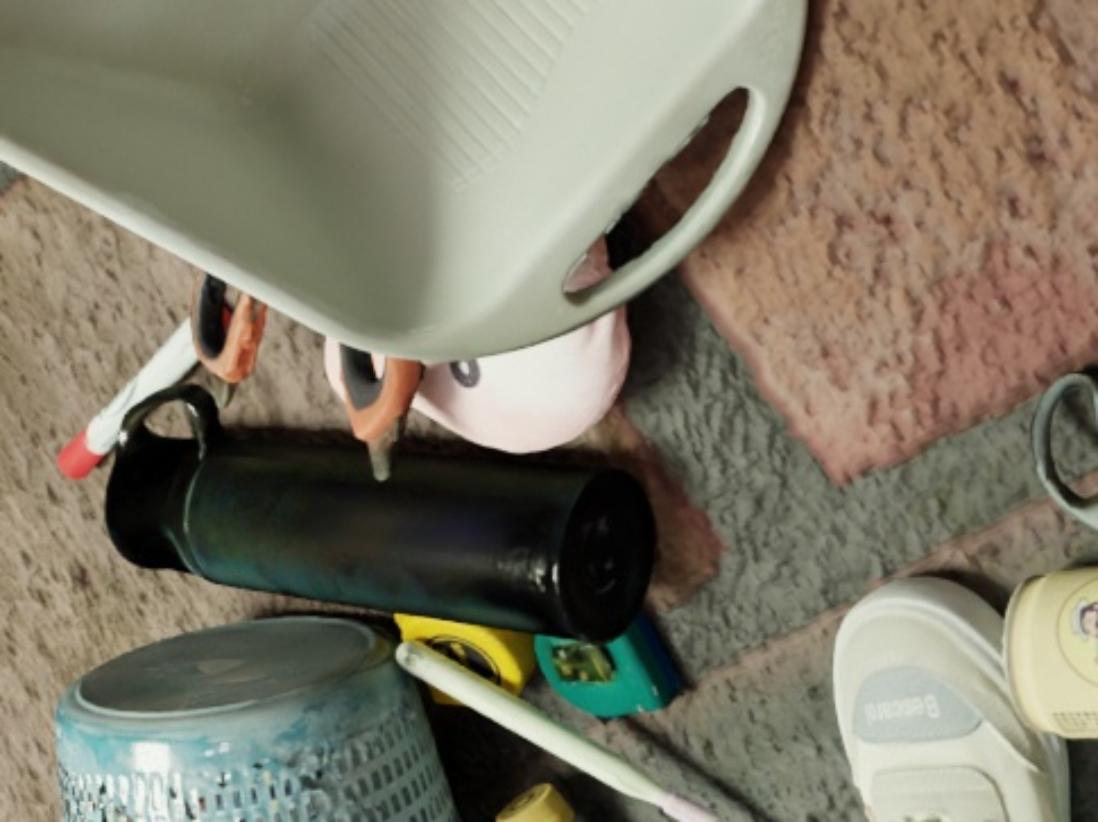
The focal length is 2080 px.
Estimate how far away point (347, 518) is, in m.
0.809
